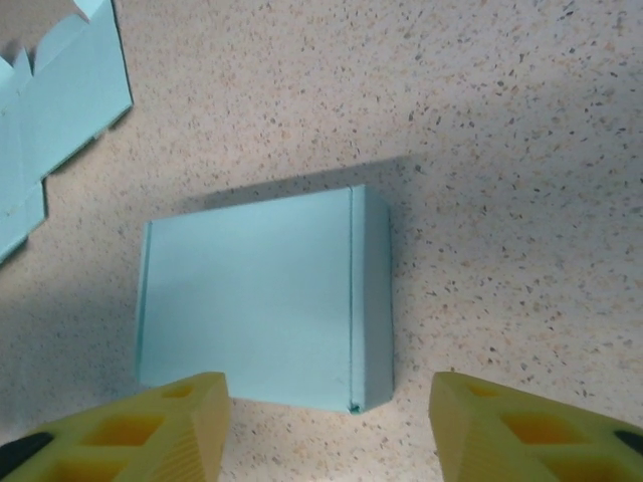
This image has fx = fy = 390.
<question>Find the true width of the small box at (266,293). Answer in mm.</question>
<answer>approx. 101 millimeters</answer>
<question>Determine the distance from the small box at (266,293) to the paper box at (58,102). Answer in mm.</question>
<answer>approx. 378 millimeters</answer>
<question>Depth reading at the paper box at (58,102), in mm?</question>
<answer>approx. 416 millimeters</answer>
